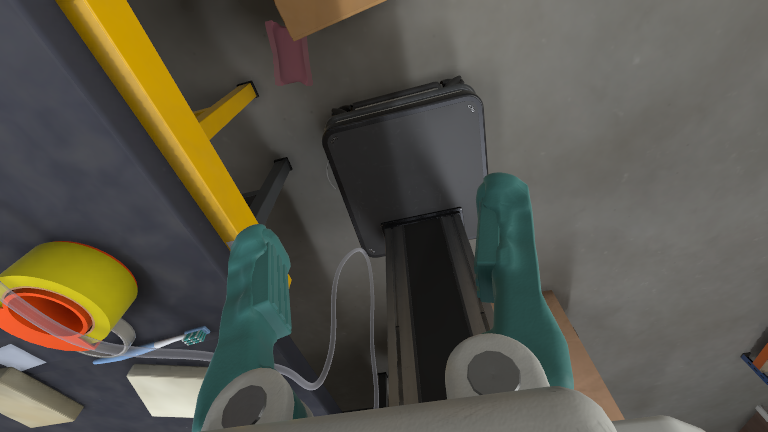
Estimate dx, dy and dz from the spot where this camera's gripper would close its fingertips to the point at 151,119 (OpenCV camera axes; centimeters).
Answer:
(-21.4, -9.2, 18.1)

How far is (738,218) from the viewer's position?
1.283m

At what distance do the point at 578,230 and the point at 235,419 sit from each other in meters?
1.481

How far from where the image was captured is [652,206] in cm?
124.4

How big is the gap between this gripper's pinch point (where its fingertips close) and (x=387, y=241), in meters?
0.784

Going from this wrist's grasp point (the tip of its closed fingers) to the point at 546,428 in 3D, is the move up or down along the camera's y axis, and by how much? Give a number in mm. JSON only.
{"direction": "down", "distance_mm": 23}

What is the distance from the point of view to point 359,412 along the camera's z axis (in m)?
0.048

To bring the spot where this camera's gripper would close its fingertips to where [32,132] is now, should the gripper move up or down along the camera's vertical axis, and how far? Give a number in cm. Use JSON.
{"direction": "up", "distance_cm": 7.2}

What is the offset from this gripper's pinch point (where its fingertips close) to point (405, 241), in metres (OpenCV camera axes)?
(0.061, 0.067, 0.761)

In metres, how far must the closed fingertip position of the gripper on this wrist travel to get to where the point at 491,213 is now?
0.043

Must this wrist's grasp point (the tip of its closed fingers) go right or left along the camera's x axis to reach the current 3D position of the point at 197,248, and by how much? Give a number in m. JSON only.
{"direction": "left", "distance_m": 0.197}

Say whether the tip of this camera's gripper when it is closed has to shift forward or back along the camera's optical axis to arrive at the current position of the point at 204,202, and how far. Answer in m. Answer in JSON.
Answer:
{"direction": "forward", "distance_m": 0.235}

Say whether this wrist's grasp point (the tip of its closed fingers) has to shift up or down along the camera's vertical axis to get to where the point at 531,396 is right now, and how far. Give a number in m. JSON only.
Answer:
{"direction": "down", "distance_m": 0.021}

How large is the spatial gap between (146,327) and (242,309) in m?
0.447

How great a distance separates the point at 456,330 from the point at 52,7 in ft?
2.193

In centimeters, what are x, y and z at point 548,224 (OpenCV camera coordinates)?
(64.7, 3.3, 128.6)

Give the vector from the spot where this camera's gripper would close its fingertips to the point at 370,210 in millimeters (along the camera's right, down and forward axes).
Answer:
(-36, -18, 813)

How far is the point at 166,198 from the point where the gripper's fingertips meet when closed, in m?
0.284

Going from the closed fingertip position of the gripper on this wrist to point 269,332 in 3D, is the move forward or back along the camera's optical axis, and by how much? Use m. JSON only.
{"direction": "back", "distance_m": 0.028}

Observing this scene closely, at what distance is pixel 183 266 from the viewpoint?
0.365 m
